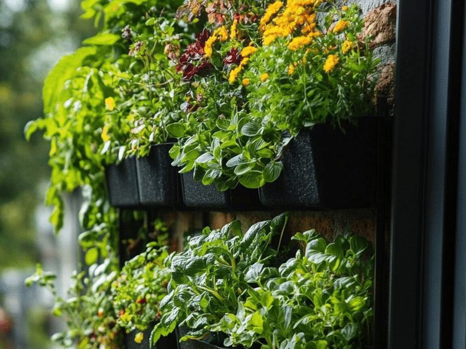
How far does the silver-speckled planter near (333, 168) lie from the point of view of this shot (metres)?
Roughly 1.521m.
